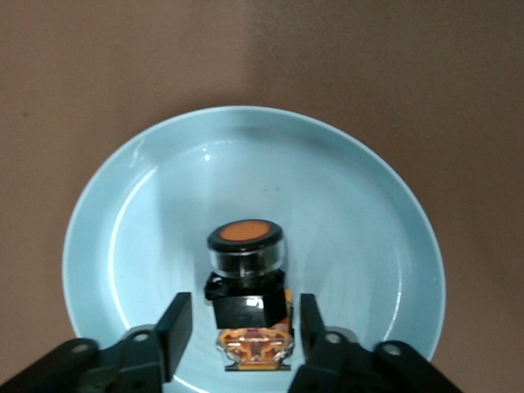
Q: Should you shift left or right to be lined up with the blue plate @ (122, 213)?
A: left
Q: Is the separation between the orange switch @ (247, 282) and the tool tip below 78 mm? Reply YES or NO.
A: YES
